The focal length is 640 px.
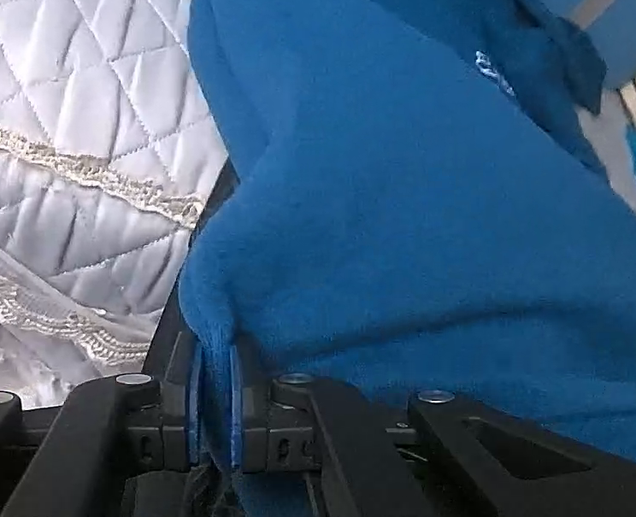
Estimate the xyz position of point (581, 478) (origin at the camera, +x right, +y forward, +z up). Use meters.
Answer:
(0.035, 0.073, -0.028)

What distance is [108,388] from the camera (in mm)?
95

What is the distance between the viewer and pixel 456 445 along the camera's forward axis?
8.4 centimetres

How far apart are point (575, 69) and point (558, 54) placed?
54 millimetres

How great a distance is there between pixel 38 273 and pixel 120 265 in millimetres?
38

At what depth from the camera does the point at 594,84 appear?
2.484 feet

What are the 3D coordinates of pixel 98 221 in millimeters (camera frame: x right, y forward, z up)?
(-94, 260, 15)

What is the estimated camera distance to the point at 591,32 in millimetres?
814

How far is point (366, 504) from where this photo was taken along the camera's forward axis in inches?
2.71

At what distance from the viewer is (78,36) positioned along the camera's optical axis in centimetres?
25.8

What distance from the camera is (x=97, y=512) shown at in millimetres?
66

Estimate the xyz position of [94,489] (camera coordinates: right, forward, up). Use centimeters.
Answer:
(-2.5, 6.8, -2.8)

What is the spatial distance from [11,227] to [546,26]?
0.616 meters

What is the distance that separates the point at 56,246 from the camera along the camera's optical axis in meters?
0.257

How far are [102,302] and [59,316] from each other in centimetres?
2.3

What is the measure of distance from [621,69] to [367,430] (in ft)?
3.162

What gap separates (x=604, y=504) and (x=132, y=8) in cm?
29.3

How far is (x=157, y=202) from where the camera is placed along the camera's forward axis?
0.895 feet
